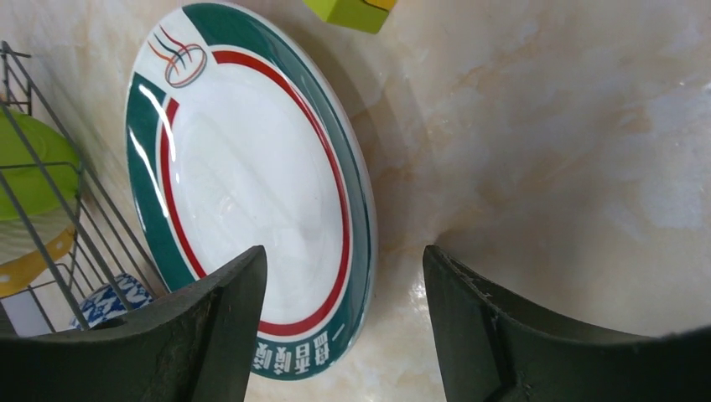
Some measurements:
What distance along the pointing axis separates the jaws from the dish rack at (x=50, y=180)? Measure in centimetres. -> 12.6 centimetres.
